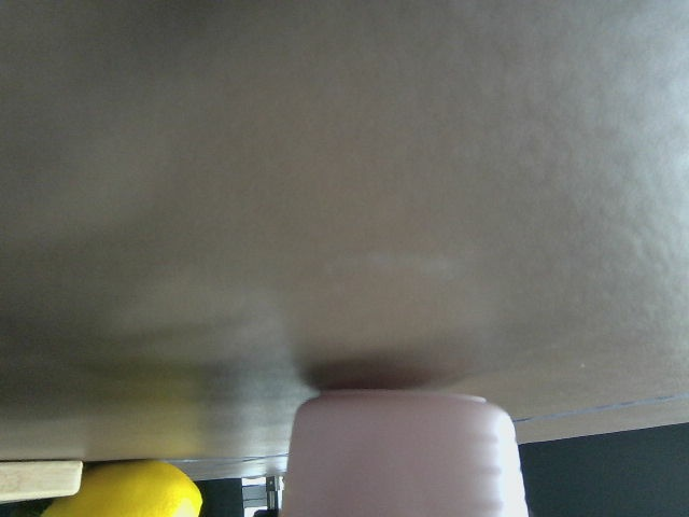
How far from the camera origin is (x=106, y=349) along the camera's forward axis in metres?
0.082

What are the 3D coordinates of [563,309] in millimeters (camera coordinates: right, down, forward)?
(38, 9, 87)

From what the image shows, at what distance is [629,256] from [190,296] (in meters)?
0.058

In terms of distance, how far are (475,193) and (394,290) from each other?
25mm

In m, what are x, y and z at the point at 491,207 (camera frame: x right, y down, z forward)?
(0.015, -0.005, 0.050)

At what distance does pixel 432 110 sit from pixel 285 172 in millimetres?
13

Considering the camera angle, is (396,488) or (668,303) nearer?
(668,303)

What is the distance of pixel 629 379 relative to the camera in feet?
0.591

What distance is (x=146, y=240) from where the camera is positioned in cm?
4.9

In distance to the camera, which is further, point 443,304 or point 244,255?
point 443,304

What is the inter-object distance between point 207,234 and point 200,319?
27mm

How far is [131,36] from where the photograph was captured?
0.028 meters

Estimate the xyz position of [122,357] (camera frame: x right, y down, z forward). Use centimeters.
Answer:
(-3.9, 1.8, 8.7)

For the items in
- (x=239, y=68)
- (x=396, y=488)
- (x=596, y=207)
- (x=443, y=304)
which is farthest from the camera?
(x=396, y=488)

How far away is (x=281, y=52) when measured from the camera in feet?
0.097

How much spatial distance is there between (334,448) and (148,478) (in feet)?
0.750

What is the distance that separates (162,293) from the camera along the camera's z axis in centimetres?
6.3

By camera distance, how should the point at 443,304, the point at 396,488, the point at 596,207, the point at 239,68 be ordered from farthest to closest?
the point at 396,488 → the point at 443,304 → the point at 596,207 → the point at 239,68

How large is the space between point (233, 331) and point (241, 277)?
2.3 cm

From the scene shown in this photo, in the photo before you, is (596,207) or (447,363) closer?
(596,207)

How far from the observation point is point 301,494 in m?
0.120

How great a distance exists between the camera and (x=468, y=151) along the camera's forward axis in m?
0.041

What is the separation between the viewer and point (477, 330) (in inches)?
3.71
